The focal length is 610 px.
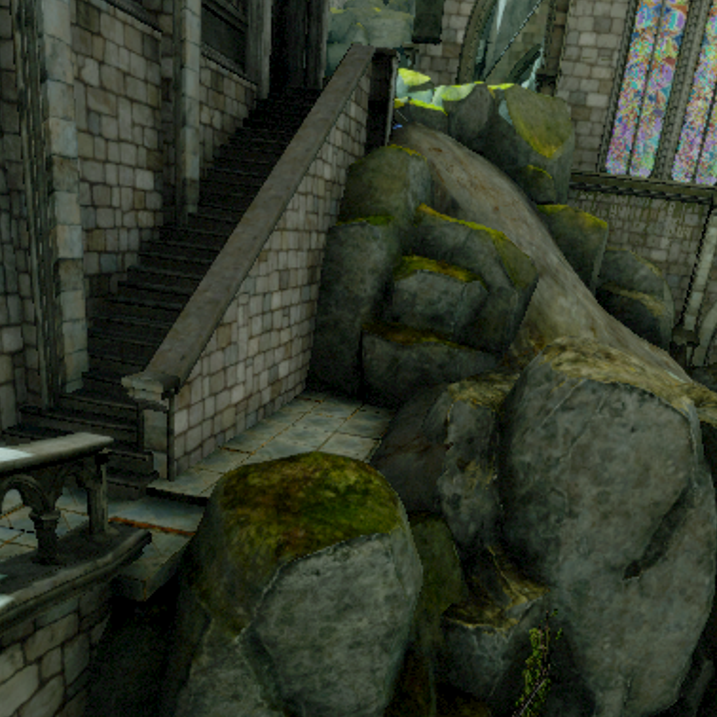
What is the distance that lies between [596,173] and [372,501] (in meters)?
17.4

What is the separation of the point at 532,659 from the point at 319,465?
364 cm

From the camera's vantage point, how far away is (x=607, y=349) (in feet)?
27.9

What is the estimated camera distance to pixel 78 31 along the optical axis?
9.34 m

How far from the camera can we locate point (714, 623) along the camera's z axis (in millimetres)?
8304

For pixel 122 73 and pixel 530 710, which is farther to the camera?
pixel 122 73

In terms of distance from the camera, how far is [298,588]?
19.2 ft

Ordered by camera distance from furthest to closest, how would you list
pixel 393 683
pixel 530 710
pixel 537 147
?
pixel 537 147 > pixel 530 710 > pixel 393 683

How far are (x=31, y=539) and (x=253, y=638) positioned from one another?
282 centimetres

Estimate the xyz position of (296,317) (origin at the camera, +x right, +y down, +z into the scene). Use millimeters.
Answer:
(-1111, -706, 12029)

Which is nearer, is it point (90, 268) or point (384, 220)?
point (90, 268)

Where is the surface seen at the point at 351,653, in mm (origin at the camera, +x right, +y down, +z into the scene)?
(-58, 3155, 6173)

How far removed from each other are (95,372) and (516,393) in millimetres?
6177

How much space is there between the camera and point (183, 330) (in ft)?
28.3

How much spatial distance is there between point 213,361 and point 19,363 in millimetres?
2537

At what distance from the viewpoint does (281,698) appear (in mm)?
6038

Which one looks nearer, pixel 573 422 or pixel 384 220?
pixel 573 422

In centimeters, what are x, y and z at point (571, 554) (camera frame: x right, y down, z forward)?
(283, 260, 751)

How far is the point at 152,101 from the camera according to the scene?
36.3 feet

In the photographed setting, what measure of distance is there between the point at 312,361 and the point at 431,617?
6835 millimetres

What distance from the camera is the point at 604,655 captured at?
761 cm

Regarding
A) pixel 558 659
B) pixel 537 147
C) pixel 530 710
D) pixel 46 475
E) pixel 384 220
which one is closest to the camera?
pixel 46 475

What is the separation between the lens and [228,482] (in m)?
7.16
